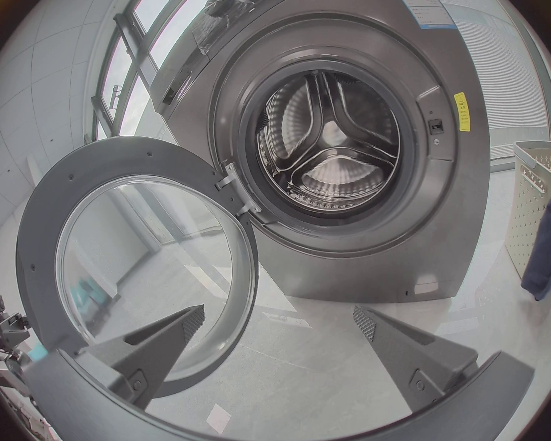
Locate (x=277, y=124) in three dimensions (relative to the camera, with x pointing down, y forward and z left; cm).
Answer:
(-35.5, 54.2, -0.6)

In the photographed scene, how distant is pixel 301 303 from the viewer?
22.36 inches

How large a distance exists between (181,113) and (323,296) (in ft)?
2.168

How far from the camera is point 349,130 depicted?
43.0 centimetres

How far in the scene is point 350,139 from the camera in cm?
44.9

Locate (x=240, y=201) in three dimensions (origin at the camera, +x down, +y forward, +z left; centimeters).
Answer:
(-4.6, 37.6, 8.2)

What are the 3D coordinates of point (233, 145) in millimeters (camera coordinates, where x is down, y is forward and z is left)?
(-156, 311, 86)

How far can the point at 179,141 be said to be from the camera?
0.351 m

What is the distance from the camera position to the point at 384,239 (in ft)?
0.947

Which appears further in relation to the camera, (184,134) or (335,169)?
(335,169)

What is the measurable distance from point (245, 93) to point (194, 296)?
1.120 meters

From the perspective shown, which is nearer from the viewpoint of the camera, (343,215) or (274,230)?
(343,215)

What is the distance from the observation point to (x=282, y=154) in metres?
0.590

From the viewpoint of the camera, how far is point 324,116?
0.437 meters

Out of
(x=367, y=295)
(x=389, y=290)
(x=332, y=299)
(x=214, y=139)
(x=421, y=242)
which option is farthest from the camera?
(x=332, y=299)

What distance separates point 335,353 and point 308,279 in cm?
23.9

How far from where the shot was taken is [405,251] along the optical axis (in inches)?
10.81

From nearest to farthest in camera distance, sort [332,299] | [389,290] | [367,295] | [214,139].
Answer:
[214,139] < [389,290] < [367,295] < [332,299]

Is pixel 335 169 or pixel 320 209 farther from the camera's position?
pixel 335 169

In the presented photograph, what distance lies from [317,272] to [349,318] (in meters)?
0.199

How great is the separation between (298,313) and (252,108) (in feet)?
2.040

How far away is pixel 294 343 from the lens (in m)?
0.442

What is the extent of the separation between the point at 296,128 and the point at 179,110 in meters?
0.369
